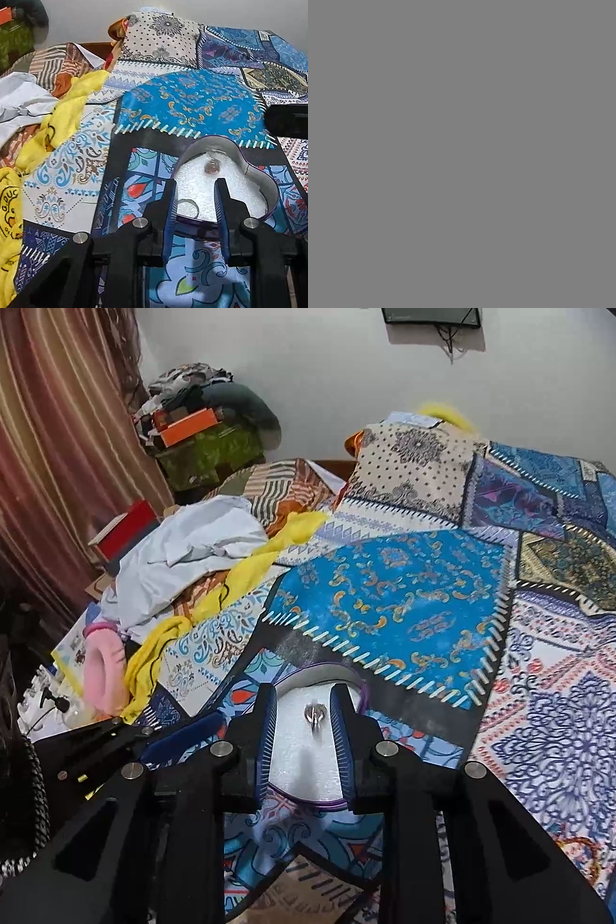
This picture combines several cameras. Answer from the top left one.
Given point x=95, y=76 and point x=180, y=165, the farther one from the lens is point x=95, y=76.
Of the blue patchwork-print bedspread @ x=196, y=101 and the small round copper-toned jewel @ x=212, y=168, the one sitting further away is the blue patchwork-print bedspread.
Of point x=115, y=287 and point x=83, y=83, the one farther from the camera is point x=83, y=83.
The camera depth at point x=101, y=82 is 45.2 centimeters.
When point x=236, y=94 and point x=52, y=244 are compared by distance to the camera, the closer is point x=52, y=244.
